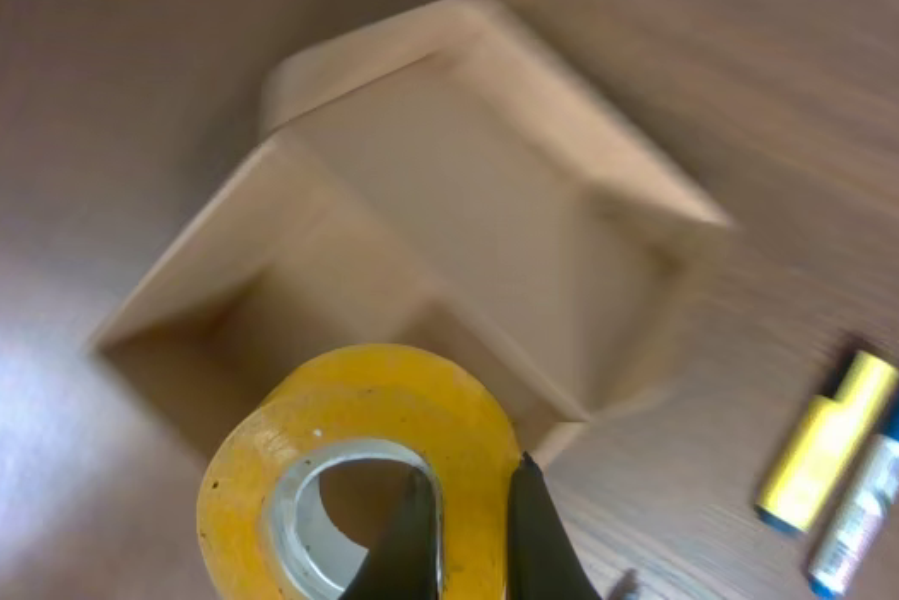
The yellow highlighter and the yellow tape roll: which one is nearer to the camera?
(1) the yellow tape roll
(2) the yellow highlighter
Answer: 1
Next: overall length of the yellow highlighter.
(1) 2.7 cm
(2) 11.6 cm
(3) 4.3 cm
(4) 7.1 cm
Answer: 2
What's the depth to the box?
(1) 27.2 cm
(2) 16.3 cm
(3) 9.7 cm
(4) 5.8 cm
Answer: 1
